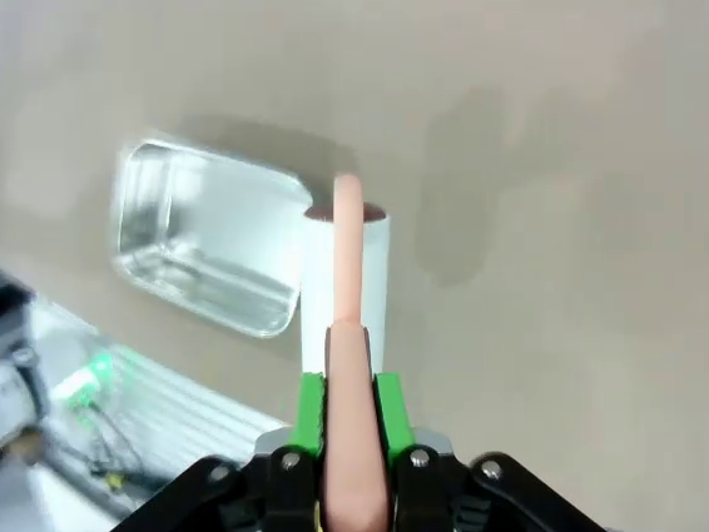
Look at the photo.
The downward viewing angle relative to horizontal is 68°.
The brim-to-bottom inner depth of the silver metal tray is 57mm.
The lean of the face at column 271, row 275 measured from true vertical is 85°.
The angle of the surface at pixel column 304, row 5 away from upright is 90°.
